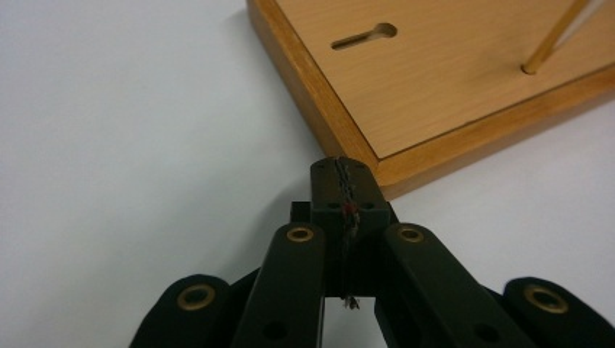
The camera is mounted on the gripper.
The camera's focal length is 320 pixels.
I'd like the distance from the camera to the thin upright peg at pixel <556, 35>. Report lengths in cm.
11.4 cm

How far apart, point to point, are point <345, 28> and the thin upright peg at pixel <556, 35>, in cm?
7.8 cm

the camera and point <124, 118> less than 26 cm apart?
Yes

